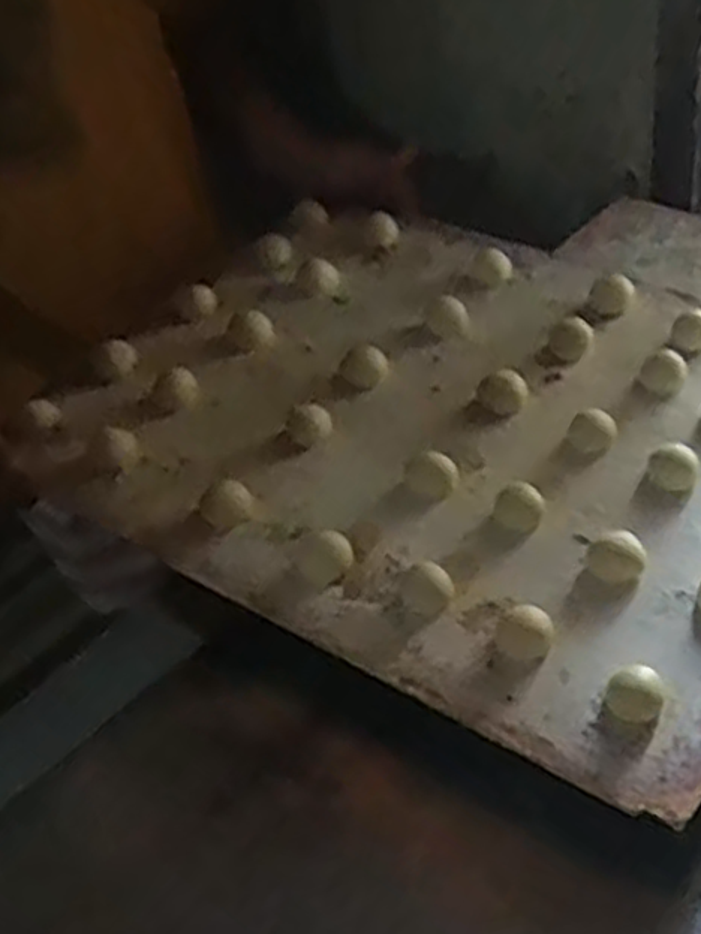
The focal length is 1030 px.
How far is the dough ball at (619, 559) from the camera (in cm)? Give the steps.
Endpoints: (584, 558), (646, 558)
True size: about 3.8 cm
Size in the image = 646 - 584 = 62 px
Distance = focal length * true size / size in the image = 1030 * 3.8 / 62 = 63.1 cm
